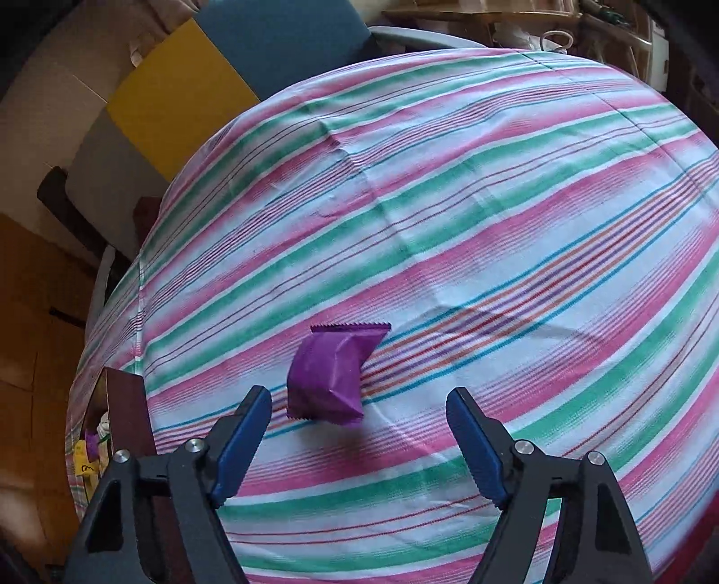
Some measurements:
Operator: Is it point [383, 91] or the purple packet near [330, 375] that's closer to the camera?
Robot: the purple packet near [330, 375]
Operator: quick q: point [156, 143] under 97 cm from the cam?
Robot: yes
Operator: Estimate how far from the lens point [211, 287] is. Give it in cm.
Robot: ~24.9 cm
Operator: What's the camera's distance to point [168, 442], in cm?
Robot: ~20.3 cm
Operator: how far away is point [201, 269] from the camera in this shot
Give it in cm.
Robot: ~26.9 cm
